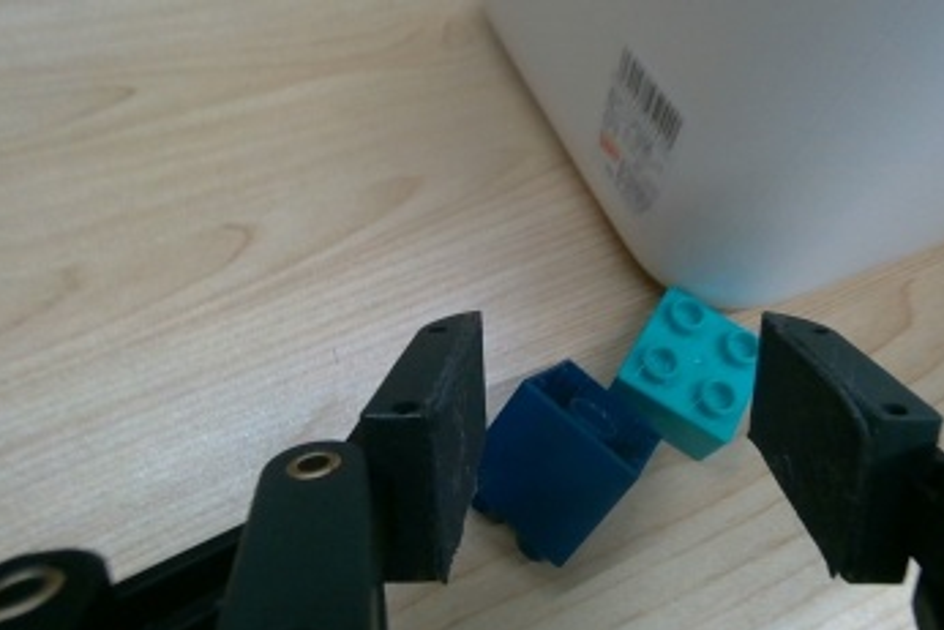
7 centimetres wide hole, the dark blue brick located at (557, 462) pass or not
Answer:
yes
What is the depth value of the teal brick located at (686, 369) (cm)? Answer in a sentence.
Answer:
The camera is separated from the teal brick located at (686, 369) by 14.8 centimetres.
Say how far the teal brick located at (686, 369) is from the dark blue brick located at (557, 462). Answer in cm. Answer in a sentence.
Answer:
As the crow flies, the teal brick located at (686, 369) to the dark blue brick located at (557, 462) is 4.3 centimetres.
Which of the dark blue brick located at (557, 462) and the white bin is at the front, depth-wise? Answer in a sentence.
Answer:
Of the dark blue brick located at (557, 462) and the white bin, the shallower in depth is the white bin.
